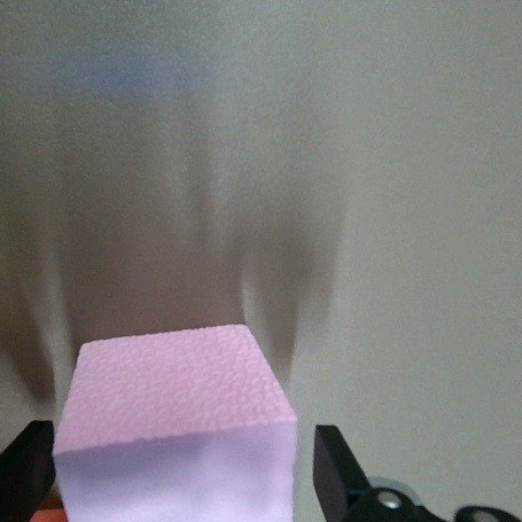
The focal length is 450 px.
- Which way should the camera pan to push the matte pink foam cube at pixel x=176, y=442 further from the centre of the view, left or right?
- Right.
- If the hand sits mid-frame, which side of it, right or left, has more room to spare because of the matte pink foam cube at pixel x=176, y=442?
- Right.
